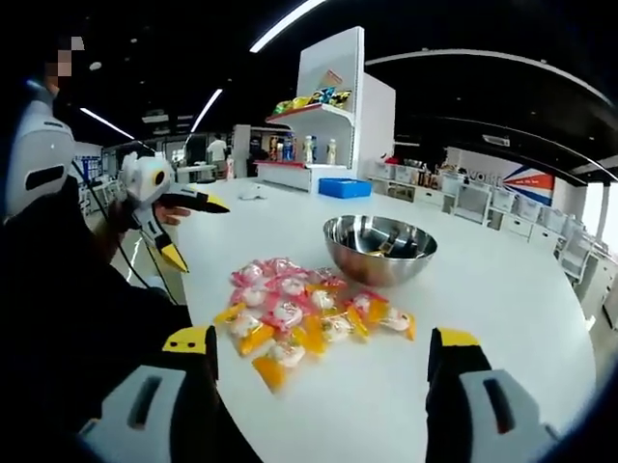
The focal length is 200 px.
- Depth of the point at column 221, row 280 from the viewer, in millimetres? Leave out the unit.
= 321
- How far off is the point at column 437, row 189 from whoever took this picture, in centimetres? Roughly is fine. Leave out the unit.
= 219
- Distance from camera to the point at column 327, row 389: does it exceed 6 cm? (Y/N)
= Y.
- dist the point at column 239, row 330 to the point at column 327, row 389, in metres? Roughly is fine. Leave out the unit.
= 0.12
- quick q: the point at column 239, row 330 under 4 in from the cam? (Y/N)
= N.
